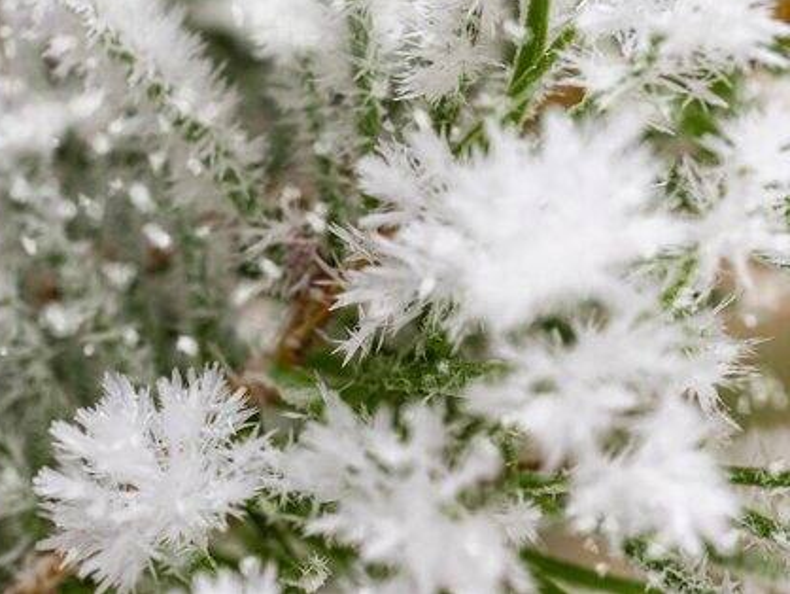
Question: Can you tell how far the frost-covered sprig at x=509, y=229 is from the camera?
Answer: 14.5 cm.

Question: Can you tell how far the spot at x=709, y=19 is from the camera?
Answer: 17.3 cm.

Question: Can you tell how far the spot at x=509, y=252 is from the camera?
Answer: 14.5 cm.

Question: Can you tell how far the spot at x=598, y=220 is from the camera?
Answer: 14.5 cm.

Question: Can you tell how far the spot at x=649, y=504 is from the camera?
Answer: 14.8 cm.

